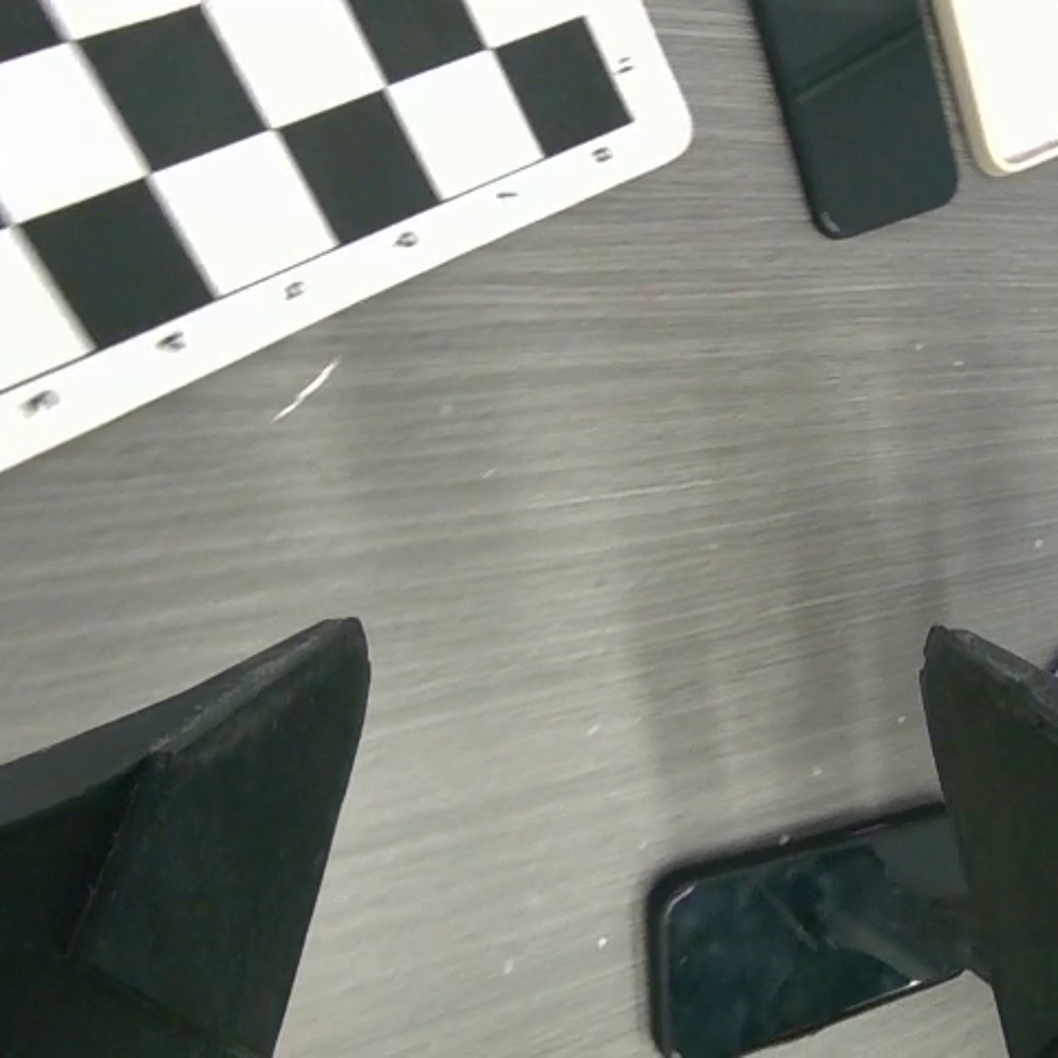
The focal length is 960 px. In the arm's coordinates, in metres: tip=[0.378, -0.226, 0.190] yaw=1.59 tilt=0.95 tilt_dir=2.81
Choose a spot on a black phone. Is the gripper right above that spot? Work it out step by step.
Black phone: at (843, 45)
Spot straight below the gripper: (410, 587)
Error right in the image ~ 0.155 m
Error up in the image ~ 0.201 m
Image right, in the arm's axes = (cos(yaw), sin(yaw)) = (cos(1.59), sin(1.59)) = (-0.019, 1.000)
Image up, in the arm's axes = (-sin(yaw), cos(yaw)) = (-1.000, -0.019)
Move = error right * image right + error up * image up = 0.155 * (-0.019, 1.000) + 0.201 * (-1.000, -0.019) = (-0.204, 0.151) m
Target = tip + move = (0.378, -0.226) + (-0.204, 0.151) = (0.174, -0.075) m
Length of the move = sqrt((-0.204)**2 + 0.151**2) = 0.254 m
Lined up (within 0.02 m)? 0.254 >= 0.02, so no
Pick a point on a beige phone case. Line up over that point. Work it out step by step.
Beige phone case: at (1032, 87)
Spot straight below the gripper: (410, 587)
Error right in the image ~ 0.254 m
Error up in the image ~ 0.206 m
Image right, in the arm's axes = (cos(yaw), sin(yaw)) = (cos(1.59), sin(1.59)) = (-0.019, 1.000)
Image up, in the arm's axes = (-sin(yaw), cos(yaw)) = (-1.000, -0.019)
Move = error right * image right + error up * image up = 0.254 * (-0.019, 1.000) + 0.206 * (-1.000, -0.019) = (-0.211, 0.250) m
Target = tip + move = (0.378, -0.226) + (-0.211, 0.250) = (0.167, 0.024) m
Length of the move = sqrt((-0.211)**2 + 0.250**2) = 0.327 m
Lined up before moving (within 0.02 m)? 0.327 >= 0.02, so no
